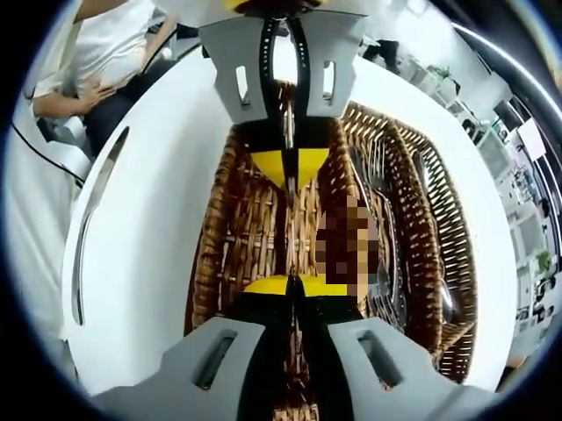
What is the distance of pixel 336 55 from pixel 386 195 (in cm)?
17.0

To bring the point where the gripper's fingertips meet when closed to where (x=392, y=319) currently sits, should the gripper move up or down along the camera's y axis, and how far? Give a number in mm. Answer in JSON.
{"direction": "down", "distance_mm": 63}

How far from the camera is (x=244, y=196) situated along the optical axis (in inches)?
5.93

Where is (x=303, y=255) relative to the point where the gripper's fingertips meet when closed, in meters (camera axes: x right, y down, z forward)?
(0.000, -0.011, 0.014)

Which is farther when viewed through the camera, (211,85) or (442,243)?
(211,85)

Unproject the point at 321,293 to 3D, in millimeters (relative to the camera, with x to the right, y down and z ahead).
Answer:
(16, 48, 84)

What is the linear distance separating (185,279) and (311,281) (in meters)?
0.091

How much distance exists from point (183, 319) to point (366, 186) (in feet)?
0.700

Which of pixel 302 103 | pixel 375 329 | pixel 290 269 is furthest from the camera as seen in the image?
pixel 290 269

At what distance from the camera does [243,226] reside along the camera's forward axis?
0.139m

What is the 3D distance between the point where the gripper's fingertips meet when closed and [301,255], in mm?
17

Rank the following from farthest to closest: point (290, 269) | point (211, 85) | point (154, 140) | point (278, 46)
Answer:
1. point (278, 46)
2. point (211, 85)
3. point (154, 140)
4. point (290, 269)

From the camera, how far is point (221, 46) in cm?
6.0

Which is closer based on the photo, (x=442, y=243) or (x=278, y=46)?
(x=442, y=243)

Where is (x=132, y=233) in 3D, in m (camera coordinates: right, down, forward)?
(-0.131, 0.029, 0.112)

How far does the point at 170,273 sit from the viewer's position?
0.111m

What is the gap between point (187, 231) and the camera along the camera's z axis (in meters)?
0.130

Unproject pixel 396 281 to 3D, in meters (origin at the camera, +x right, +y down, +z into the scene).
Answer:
(0.107, 0.083, 0.151)

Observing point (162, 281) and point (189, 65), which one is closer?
point (162, 281)

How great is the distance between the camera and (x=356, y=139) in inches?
8.64

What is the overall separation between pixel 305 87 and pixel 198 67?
12.39 inches

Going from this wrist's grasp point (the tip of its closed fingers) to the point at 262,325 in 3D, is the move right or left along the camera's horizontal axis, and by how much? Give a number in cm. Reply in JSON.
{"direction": "left", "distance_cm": 2.2}

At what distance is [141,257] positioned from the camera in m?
0.107

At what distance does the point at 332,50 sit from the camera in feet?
0.212

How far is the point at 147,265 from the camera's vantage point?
106 millimetres

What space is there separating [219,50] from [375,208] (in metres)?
0.191

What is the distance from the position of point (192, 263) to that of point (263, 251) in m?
0.056
